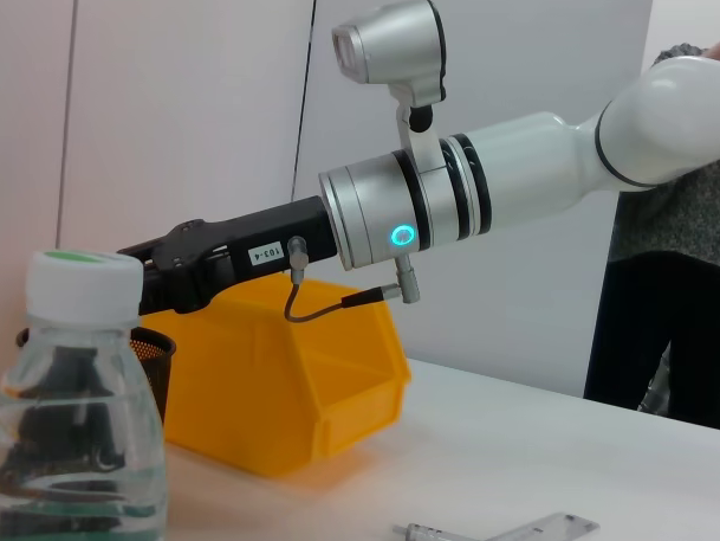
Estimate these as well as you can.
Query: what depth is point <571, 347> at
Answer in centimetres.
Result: 85.1 cm.
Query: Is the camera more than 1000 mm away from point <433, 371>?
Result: no
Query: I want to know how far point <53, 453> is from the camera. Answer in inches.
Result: 8.0 in.
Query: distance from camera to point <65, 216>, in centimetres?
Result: 60.5 cm or so.
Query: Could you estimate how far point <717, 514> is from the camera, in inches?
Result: Its depth is about 21.4 in.
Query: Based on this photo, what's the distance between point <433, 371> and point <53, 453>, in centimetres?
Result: ~66.8 cm
